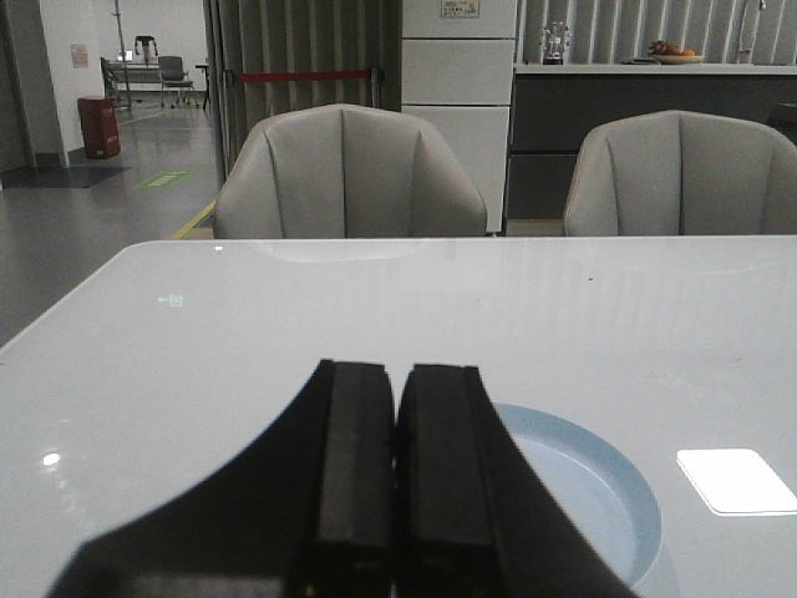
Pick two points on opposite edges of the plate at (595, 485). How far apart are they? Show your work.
Physical size: about 12.3 cm
Edge pixels: (541, 412), (654, 560)
Size in the image = sqrt((654 - 541)^2 + (560 - 412)^2) = 186 px
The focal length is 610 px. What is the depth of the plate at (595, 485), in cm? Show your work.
Depth = focal length * physical size / size in the image = 610 * 12.3 / 186 = 40.3 cm
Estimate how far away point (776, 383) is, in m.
0.519
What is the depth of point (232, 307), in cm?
68.5
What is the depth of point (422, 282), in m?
0.762
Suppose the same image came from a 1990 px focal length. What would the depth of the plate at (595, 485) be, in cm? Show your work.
Depth = focal length * physical size / size in the image = 1990 * 12.3 / 186 = 131.6 cm
